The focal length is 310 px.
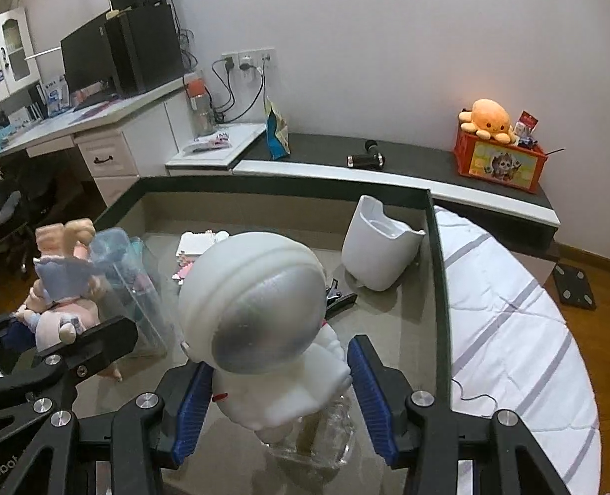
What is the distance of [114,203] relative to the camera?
25.0 cm

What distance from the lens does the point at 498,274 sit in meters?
0.228

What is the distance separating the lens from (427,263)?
0.667 feet

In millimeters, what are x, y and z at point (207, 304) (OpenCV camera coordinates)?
(-23, 13, 70)

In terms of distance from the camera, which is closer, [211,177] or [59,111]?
[211,177]

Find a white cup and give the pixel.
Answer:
(380, 243)

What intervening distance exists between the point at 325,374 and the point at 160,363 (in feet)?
0.479

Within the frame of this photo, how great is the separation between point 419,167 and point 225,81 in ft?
2.912

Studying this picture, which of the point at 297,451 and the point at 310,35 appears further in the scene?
the point at 310,35

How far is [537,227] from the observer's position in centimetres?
82.2

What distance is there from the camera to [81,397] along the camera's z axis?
15.9cm

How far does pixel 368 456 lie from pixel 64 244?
0.193 metres

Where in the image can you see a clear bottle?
(318, 442)

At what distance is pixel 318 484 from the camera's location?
12.6 cm

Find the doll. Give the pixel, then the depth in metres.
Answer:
[60,283], 0.113 metres

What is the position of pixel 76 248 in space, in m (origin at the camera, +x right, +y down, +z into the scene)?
(-0.115, -0.001, 0.124)

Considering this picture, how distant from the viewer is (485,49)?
2.638ft

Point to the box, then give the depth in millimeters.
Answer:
[437, 303], 161 millimeters

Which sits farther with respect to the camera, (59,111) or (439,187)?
(59,111)

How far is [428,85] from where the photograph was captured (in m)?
0.982

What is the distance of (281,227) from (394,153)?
94.7cm

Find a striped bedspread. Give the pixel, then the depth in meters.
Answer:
(507, 332), 0.187 meters
